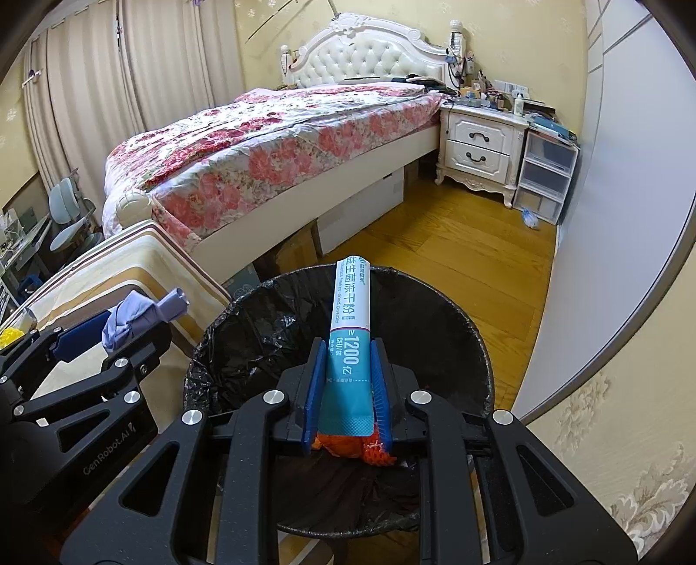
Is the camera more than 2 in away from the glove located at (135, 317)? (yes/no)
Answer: Yes.
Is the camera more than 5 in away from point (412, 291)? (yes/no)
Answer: Yes.
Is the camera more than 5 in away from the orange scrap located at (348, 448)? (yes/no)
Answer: Yes.
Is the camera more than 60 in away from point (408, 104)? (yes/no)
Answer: No.
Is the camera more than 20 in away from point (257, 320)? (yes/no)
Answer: No.
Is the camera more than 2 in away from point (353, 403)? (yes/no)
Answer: Yes.
